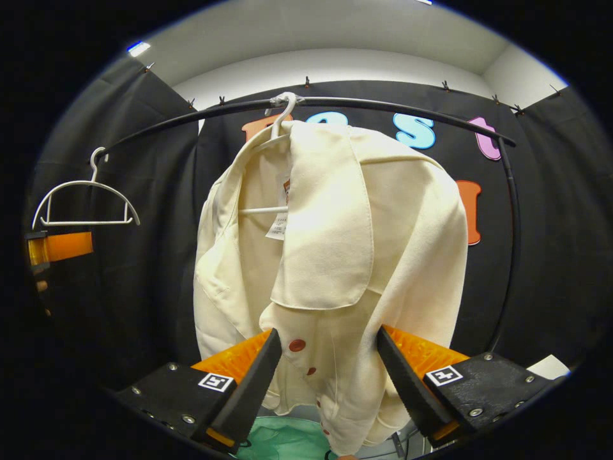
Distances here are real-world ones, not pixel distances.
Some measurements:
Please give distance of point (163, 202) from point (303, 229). 98.8 cm
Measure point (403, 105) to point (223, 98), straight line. 154.2 cm
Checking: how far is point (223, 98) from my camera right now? 116.7 cm
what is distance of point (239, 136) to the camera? 105.1 cm
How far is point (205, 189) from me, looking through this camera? 102.0 cm
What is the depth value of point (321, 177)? 16.4 cm
